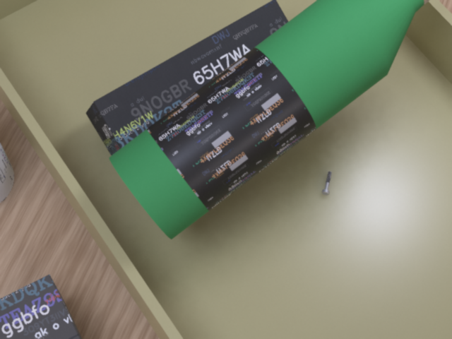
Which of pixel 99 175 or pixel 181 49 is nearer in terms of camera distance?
pixel 99 175

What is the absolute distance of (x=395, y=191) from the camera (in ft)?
2.710

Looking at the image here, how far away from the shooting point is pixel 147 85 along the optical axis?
0.771m

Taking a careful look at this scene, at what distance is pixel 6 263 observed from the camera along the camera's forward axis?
79.4cm

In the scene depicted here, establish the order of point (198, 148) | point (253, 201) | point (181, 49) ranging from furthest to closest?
point (181, 49), point (253, 201), point (198, 148)

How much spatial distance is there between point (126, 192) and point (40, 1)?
0.247 m

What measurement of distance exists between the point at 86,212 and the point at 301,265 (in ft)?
0.675

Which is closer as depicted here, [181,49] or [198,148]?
[198,148]

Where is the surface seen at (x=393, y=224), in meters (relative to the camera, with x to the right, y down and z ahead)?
(0.159, 0.053, 0.811)

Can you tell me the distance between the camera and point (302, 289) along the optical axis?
78.2 cm

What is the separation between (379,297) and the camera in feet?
2.558

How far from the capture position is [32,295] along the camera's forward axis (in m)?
0.705

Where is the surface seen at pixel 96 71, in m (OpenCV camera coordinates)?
(-0.134, -0.101, 0.882)

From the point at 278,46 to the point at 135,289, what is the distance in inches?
9.27

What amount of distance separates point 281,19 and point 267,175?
15.0 cm

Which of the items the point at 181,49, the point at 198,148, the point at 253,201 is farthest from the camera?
the point at 181,49

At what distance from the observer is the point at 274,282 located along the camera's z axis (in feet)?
2.576

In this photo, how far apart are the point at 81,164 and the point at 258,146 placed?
21.9 cm

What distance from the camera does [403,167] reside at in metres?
0.837

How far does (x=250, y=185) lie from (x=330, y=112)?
14.3 centimetres

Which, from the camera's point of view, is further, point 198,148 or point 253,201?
point 253,201

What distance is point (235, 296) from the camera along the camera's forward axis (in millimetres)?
779

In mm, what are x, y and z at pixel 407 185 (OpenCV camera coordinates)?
(177, 15, 829)
